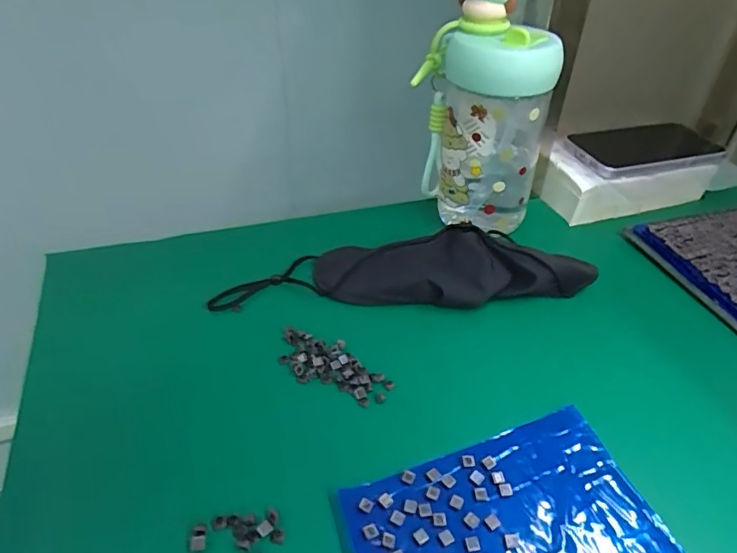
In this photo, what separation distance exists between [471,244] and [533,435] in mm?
153

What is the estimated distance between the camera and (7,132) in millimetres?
552

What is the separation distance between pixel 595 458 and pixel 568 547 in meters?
0.054

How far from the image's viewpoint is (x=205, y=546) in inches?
9.57

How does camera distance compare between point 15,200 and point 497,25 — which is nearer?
point 497,25

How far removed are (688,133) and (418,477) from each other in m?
0.494

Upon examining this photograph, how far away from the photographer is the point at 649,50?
18.26 inches

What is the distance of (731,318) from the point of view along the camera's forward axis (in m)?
0.357

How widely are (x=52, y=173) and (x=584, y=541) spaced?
0.660 m

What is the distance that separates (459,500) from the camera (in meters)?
0.258

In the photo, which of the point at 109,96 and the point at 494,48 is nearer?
the point at 494,48

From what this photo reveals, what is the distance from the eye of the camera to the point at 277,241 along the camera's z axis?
0.454 metres

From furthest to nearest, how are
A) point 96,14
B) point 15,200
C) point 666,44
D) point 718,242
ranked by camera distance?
point 15,200 → point 666,44 → point 718,242 → point 96,14

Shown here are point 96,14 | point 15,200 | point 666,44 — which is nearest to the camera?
point 96,14

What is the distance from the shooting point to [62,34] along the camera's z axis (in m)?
0.396

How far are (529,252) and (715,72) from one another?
344mm

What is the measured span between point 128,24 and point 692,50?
51.5 centimetres

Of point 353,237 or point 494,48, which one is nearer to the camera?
point 494,48

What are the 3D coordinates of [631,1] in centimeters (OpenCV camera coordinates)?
(22.7, -23.7, 41.1)

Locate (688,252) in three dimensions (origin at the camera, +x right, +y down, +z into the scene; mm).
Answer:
(277, -20, 410)

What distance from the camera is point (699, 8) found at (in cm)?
45.2

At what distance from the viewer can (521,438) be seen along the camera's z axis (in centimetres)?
28.6

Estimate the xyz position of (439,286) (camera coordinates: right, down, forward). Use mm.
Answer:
(53, 7, 365)
